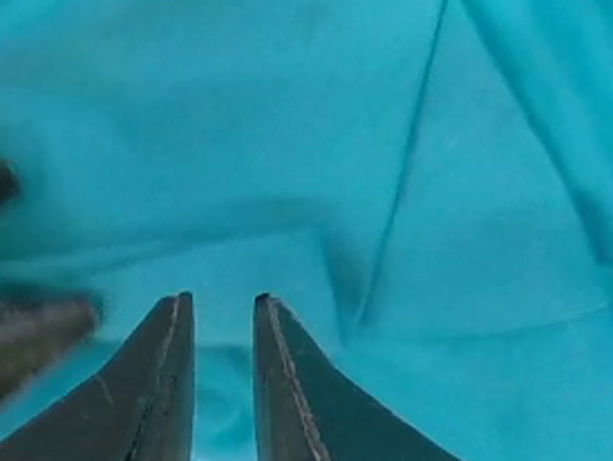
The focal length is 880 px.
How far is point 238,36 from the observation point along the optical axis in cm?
21.8

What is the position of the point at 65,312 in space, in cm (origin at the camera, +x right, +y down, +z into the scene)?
(-5.3, 1.8, 19.1)

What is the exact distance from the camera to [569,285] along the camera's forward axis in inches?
8.19

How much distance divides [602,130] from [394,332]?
0.225ft

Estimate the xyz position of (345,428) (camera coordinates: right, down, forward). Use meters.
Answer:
(0.004, 0.020, 0.090)

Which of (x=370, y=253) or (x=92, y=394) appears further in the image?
(x=370, y=253)

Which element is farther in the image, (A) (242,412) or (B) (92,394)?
(A) (242,412)

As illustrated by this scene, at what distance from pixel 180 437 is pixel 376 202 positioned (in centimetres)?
11.9

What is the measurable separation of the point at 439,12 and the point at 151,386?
0.453 ft

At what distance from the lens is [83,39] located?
0.720ft

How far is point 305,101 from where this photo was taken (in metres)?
0.219

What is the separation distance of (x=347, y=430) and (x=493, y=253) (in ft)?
0.425

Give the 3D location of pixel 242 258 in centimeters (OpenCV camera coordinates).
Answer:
(-1.6, 0.7, 21.8)

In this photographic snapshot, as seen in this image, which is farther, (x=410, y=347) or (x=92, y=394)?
(x=410, y=347)

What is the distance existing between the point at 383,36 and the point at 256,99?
0.114 feet

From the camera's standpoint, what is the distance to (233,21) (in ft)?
0.712

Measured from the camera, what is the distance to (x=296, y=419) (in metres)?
0.093

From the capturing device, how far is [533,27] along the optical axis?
21.1cm

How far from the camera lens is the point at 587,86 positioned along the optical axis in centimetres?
21.2

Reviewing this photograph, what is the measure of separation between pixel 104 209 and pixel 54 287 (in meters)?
0.024

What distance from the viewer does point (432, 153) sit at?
215 millimetres
